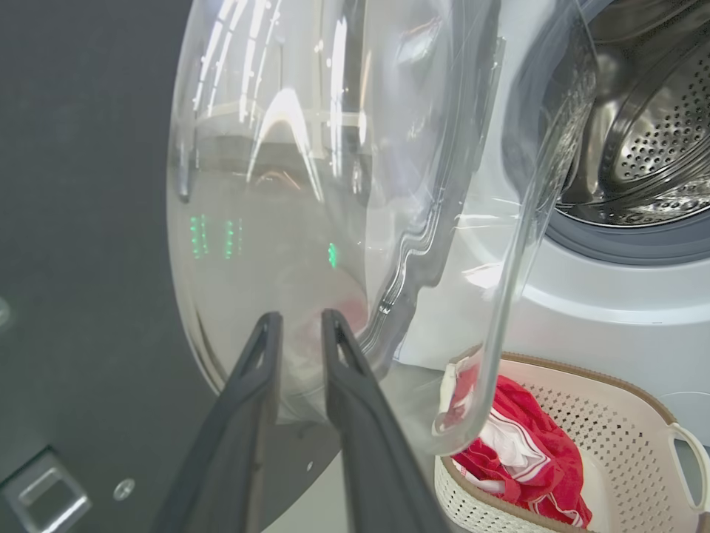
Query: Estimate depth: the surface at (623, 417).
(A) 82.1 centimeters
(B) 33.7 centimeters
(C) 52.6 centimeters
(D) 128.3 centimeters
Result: C
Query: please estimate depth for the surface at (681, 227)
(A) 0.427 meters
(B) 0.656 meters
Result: A
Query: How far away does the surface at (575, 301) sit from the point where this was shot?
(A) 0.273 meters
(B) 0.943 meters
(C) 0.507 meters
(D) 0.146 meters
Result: C
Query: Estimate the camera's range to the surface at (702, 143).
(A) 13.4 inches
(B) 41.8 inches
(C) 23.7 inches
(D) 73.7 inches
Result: C
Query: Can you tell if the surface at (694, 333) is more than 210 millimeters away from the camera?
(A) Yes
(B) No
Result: A
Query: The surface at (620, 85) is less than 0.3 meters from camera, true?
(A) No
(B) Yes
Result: A
